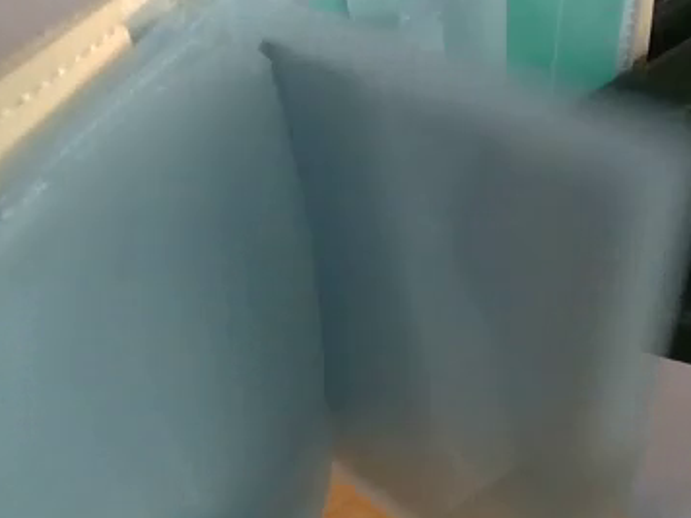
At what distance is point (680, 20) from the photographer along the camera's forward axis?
137 millimetres

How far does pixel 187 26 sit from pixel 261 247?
3.2 centimetres

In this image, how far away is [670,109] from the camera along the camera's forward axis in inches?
4.51

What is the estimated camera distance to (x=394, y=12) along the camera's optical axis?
107 millimetres

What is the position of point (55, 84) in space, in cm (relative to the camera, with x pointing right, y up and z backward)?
(-2.9, 1.8, -7.7)

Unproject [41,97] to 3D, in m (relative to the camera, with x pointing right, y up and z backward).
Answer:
(-0.030, 0.016, -0.076)

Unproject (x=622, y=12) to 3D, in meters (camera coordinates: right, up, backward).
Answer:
(0.046, 0.041, -0.120)

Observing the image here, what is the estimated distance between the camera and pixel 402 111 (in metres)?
0.094

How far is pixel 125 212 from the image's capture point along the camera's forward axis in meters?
0.085

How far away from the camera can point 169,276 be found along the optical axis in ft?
0.303

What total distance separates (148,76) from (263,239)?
0.029 m

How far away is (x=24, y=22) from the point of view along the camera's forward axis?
2.157 feet

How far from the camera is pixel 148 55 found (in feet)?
0.282

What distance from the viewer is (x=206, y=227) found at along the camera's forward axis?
0.096 meters
